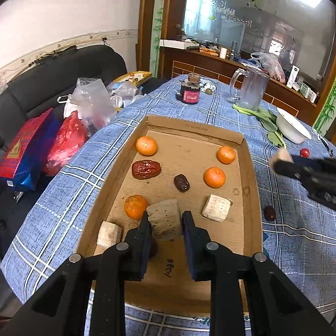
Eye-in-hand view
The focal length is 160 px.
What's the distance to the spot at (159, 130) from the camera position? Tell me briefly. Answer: 32.6 cm or so.
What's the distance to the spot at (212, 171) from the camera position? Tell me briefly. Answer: 23.5 cm or so.
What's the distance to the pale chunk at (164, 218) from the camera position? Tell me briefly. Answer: 10.6 cm or so.
